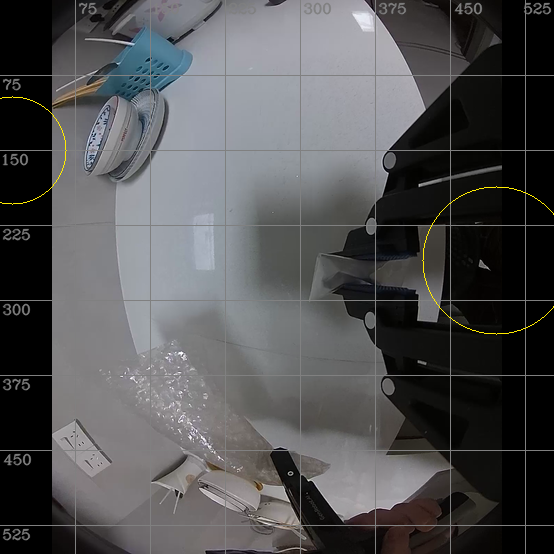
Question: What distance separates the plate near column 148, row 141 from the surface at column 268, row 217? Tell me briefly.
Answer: roughly 9.4 in

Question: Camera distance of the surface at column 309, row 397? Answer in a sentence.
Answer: It's 9.8 in away.

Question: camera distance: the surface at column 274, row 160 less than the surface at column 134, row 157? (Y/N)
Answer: Y.

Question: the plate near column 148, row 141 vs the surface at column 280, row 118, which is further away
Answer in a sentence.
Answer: My answer is the plate near column 148, row 141.

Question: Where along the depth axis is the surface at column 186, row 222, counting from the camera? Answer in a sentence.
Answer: I'd say 10.7 in.

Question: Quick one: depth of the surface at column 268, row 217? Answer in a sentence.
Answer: Its depth is about 8.9 in.

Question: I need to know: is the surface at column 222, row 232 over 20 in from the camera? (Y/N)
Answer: N.

